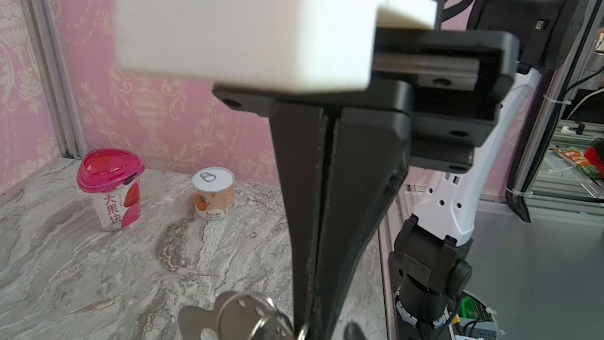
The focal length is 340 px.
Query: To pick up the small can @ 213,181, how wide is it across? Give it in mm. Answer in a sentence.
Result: I'd say 71 mm.
